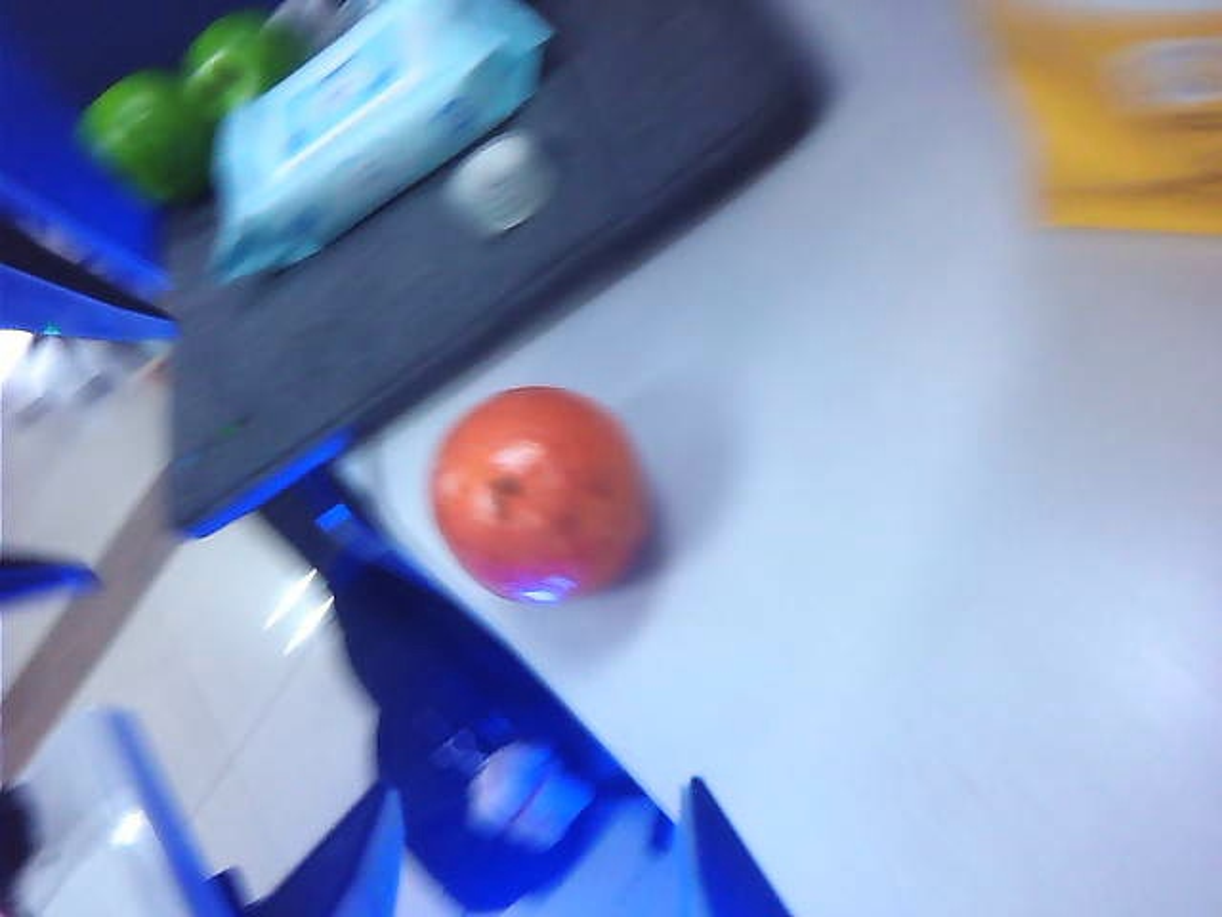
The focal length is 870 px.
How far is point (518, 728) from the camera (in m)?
1.089
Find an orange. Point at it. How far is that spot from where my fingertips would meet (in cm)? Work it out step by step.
Where the fingertips would meet: at (540, 794), depth ~ 9.6 cm
Orange: at (539, 493), depth ~ 28.2 cm
Forward = object depth - fingertip depth = 28.2 - 9.6 = 18.6 cm
Right of the fingertips ~ -1.8 cm
Down from the fingertips ~ -2.5 cm
Distance = sqrt(forward**2 + right**2 + down**2) = sqrt(18.6**2 + (-1.8)**2 + (-2.5)**2) = 18.9 cm
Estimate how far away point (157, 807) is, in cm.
44.6
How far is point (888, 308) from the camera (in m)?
0.317
